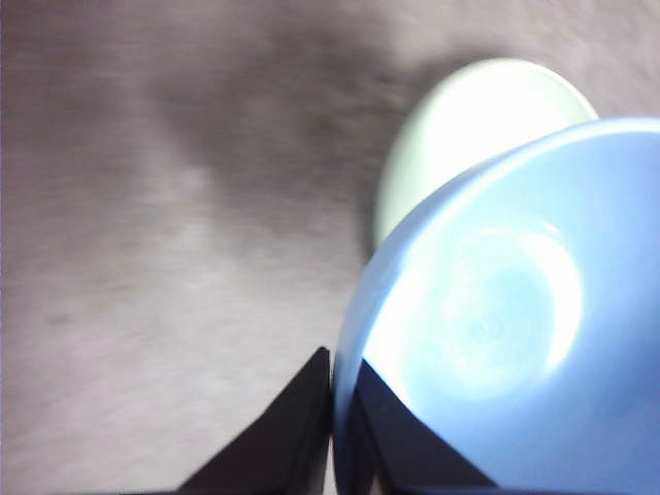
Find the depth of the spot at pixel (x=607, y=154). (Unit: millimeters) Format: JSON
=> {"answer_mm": 129}
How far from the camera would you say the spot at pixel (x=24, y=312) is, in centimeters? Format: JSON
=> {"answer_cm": 20.0}
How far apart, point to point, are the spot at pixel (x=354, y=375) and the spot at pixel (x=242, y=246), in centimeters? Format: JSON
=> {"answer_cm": 15.1}
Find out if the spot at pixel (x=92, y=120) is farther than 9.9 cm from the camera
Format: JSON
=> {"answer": true}
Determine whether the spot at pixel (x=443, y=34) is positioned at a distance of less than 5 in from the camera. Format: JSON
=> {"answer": false}
